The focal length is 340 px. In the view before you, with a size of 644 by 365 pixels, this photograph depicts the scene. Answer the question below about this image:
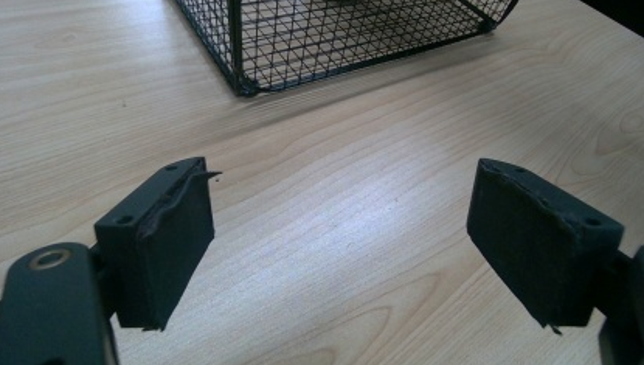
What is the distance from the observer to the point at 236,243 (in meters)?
0.194

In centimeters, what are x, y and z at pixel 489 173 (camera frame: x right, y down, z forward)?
(4.7, -0.3, 9.5)

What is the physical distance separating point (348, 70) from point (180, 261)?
252 mm

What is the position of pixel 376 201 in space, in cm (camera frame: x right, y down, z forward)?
(3.6, 1.2, 22.6)

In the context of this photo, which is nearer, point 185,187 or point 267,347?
point 185,187

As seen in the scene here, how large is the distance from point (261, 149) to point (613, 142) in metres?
0.319

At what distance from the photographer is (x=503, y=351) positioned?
0.601 ft

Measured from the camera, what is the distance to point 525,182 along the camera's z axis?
0.085 m

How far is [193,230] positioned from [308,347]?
108 mm

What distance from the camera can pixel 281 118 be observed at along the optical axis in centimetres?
25.4

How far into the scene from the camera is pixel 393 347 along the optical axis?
0.175 metres

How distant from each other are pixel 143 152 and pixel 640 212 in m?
0.368

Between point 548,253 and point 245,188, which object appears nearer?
point 548,253

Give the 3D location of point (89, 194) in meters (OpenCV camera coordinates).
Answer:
(-0.136, 0.007, 0.195)

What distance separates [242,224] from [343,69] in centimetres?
17.0

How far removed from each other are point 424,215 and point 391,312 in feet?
0.235

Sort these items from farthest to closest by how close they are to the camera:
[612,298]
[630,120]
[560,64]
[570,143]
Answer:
[560,64], [630,120], [570,143], [612,298]

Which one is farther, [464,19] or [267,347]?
[464,19]

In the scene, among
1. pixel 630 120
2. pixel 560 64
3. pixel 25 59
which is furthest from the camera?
pixel 560 64

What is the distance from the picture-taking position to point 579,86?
353 millimetres

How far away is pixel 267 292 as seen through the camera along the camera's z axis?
0.181 metres

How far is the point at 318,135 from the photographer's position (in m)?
0.251

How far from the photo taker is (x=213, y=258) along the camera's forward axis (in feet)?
0.611
